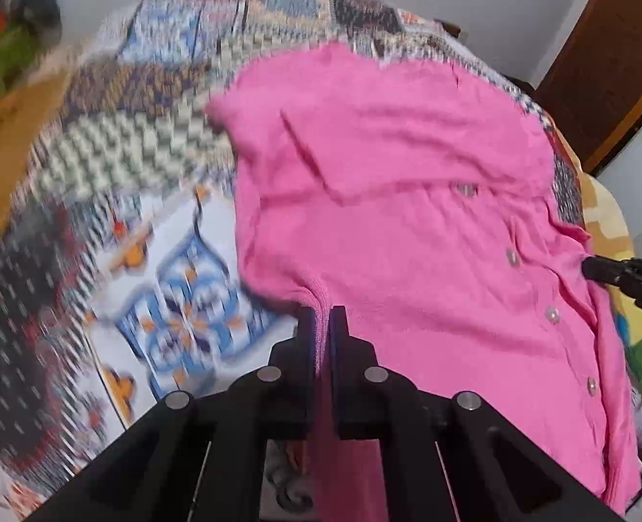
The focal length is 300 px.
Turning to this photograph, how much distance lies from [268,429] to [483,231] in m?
0.178

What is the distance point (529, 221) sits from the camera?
0.193m

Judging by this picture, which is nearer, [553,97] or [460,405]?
[460,405]

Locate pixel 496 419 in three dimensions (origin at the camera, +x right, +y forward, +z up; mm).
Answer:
(44, 58, -41)

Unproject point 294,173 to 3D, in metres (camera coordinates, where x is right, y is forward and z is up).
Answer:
(-0.017, 0.187, 0.057)

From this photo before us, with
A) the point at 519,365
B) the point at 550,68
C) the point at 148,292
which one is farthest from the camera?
the point at 550,68

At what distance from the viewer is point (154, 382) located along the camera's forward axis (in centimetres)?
14.1

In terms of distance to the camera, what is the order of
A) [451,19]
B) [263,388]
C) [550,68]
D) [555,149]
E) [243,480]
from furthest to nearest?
[550,68] → [451,19] → [555,149] → [263,388] → [243,480]

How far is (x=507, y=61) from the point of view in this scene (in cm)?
142.5

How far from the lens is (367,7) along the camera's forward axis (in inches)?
18.01

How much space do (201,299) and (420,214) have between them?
0.468 feet

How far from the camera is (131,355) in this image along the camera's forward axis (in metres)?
0.154

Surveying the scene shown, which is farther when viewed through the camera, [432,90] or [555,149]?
[555,149]

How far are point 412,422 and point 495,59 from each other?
89.22 inches

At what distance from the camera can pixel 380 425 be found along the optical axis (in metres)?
0.068

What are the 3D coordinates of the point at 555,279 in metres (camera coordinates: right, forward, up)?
(0.171, 0.168, -0.017)

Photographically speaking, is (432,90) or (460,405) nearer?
(460,405)

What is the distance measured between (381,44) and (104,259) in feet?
1.294

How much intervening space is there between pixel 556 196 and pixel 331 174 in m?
0.257

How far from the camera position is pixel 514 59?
1406mm

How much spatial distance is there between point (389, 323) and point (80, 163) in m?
0.351

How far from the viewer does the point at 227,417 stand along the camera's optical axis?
0.065 m

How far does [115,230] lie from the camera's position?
0.601ft
